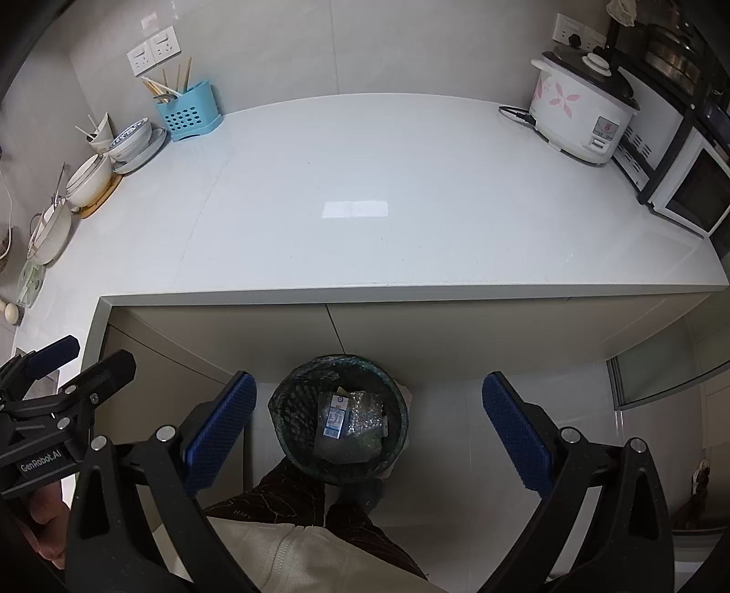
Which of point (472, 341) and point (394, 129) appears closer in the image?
point (394, 129)

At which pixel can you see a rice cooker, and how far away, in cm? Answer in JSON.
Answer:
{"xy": [580, 114], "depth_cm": 34.5}

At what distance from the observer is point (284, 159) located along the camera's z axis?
0.43m

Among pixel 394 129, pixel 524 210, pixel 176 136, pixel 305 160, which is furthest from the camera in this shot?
pixel 176 136

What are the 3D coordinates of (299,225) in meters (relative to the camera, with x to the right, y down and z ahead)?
(-0.094, -0.093, 0.351)

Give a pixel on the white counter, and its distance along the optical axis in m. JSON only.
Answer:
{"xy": [365, 192], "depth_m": 0.375}

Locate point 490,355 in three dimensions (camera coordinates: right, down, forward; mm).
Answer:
(288, 142, 635)

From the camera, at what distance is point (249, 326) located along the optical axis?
1.527 feet

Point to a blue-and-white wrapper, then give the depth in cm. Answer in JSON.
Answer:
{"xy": [336, 415], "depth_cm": 64.7}

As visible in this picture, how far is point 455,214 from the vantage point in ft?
1.16

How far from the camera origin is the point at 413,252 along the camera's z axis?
0.33m

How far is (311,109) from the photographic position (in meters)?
0.53

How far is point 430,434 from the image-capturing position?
96.8 cm

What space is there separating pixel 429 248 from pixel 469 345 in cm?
30.8

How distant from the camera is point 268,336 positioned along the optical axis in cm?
50.8

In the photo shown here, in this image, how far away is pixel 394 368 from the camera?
73.5cm

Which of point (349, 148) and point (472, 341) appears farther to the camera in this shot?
point (472, 341)

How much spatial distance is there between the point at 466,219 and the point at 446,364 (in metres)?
0.45

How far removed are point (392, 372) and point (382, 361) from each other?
0.13m

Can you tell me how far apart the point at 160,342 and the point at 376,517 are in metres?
0.94

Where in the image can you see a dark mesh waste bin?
(292, 434)
